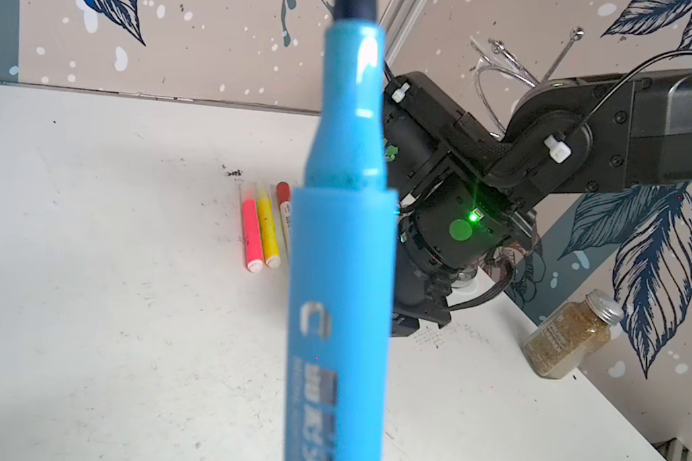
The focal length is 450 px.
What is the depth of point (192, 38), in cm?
62.3
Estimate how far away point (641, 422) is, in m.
0.659
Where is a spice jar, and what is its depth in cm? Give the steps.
Location: (570, 340)
Edge pixels: (531, 367), (612, 300)
Size in the image = √((612 - 531)² + (367 - 300)²) = 105 px
Actual size ≈ 12.2 cm
Depth = focal length · actual size / size in the image = 450 · 12.2 / 105 = 52.3 cm
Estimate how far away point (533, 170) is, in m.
0.262
